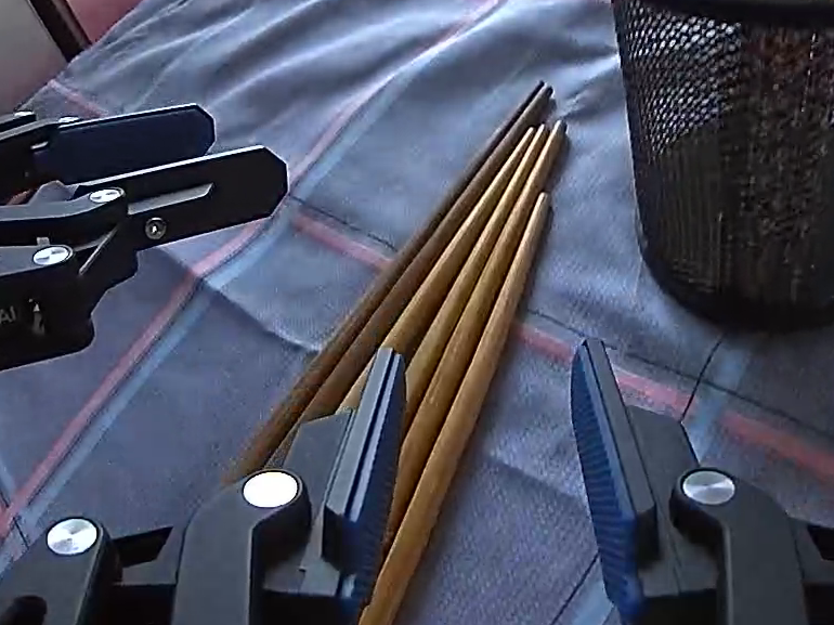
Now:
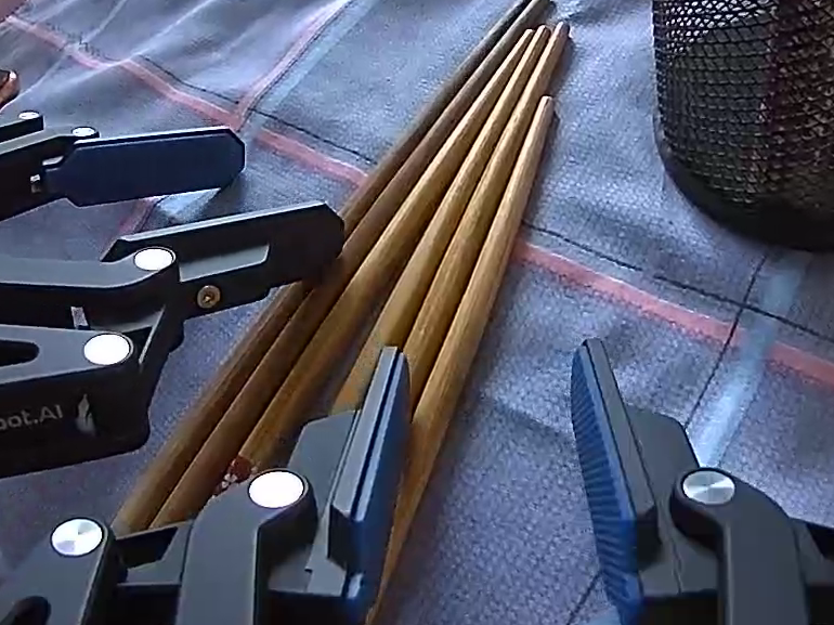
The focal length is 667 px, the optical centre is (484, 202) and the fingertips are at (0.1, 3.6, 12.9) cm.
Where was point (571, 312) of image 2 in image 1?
[557, 383]
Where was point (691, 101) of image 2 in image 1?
[661, 203]
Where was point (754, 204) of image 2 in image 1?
[713, 293]
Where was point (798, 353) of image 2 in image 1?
[746, 421]
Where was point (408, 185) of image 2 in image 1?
[424, 270]
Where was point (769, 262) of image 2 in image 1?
[725, 343]
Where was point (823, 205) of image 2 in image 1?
[771, 295]
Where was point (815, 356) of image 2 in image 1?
[760, 424]
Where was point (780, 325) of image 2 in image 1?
[730, 398]
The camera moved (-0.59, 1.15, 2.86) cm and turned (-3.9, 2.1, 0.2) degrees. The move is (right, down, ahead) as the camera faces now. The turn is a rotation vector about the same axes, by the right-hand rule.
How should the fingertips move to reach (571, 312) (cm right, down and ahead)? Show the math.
Match in image 1: (557, 383)
Lens distortion: small
With the camera's turn undone = (557, 383) rotated by (3.9, -2.1, -0.2) degrees = (532, 334)
Parallax in x = 532 - 571 = -39 px
Pixels from centre = 532 - 484 = 48 px
Depth = (focal length · move right - pixels from centre · move ahead) / parallax = (667 · (-0.59) - 48 · 2.86) / (-39) = (-393.53 - 137.28) / (-39) = -530.81 / (-39) = 13.6 cm
Right of the camera = (x - centre x) · depth / focal length = (571 - 484) · 13.6 / 667 = 1.8 cm
Down from the camera = (y - centre y) · depth / focal length = (312 - 202) · 13.6 / 667 = 2.2 cm
From the fingertips = (right, down, depth) - fingertips = (1.8, 2.2, 13.6) - (0.1, 3.6, 12.9) = (1.7, -1.4, 0.7) cm
Would closing now pinch that exact spot? maybe
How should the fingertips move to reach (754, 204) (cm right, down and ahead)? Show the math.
Match in image 1: (713, 293)
Lens distortion: small
With the camera's turn undone = (713, 293) rotated by (3.9, -2.1, -0.2) degrees = (685, 246)
Parallax in x = 685 - 754 = -69 px
Pixels from centre = 685 - 484 = 201 px
Depth = (focal length · move right - pixels from centre · move ahead) / parallax = (667 · (-0.59) - 201 · 2.86) / (-69) = (-393.53 - 574.86) / (-69) = -968.39 / (-69) = 14.0 cm
Right of the camera ≈ 6.0 cm
Down from the camera ≈ 0.0 cm
From the fingertips = (right, down, depth) - fingertips = (6.0, 0.0, 14.0) - (0.1, 3.6, 12.9) = (5.9, -3.6, 1.1) cm
Would closing now pinch that exact spot? no
